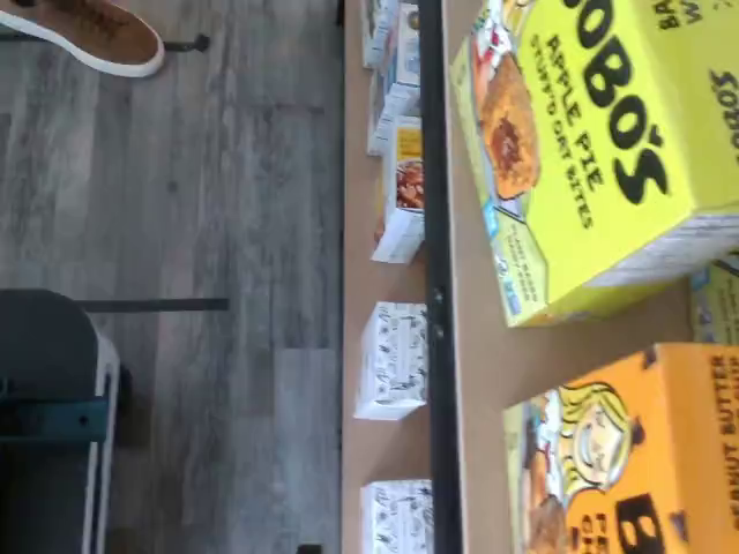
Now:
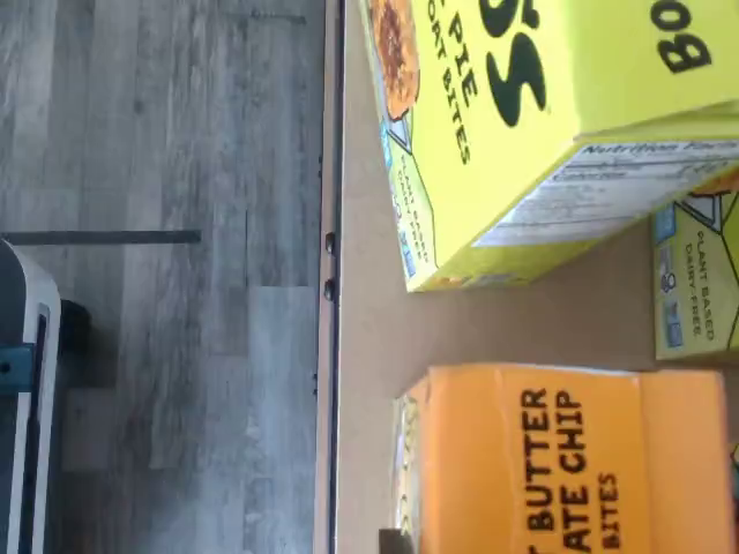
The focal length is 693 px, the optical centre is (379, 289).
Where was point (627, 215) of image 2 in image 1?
[697, 263]
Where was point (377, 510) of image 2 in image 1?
[497, 495]
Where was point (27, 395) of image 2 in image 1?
[95, 445]
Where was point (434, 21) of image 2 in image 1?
[560, 135]
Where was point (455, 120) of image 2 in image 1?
[578, 200]
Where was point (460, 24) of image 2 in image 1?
[588, 139]
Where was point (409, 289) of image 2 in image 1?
[510, 325]
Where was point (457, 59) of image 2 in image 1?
[583, 160]
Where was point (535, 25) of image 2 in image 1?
[659, 145]
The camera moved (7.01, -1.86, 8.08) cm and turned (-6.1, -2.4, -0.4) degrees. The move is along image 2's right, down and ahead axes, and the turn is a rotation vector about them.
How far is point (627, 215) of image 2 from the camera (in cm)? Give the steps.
In image 1: (697, 263)
Lens distortion: small
With the camera's turn undone = (697, 263) rotated by (6.1, 2.4, 0.4) degrees = (737, 190)
Shift in x = 737 - 627 = 110 px
Pixels from centre = 737 - 379 = 358 px
Depth = (focal length * move right - pixels from centre * move ahead) / shift = (693 * 7.01 - 358 * 8.08) / 110 = (4857.93 - 2892.64) / 110 = 1965.29 / 110 = 17.9 cm
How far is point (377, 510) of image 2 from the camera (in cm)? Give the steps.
In image 1: (497, 495)
Lens distortion: small
With the camera's turn undone = (497, 495) rotated by (6.1, 2.4, 0.4) degrees = (523, 419)
Shift in x = 523 - 377 = 146 px
Pixels from centre = 523 - 379 = 144 px
Depth = (focal length * move right - pixels from centre * move ahead) / shift = (693 * 7.01 - 144 * 8.08) / 146 = (4857.93 - 1163.52) / 146 = 3694.41 / 146 = 25.3 cm
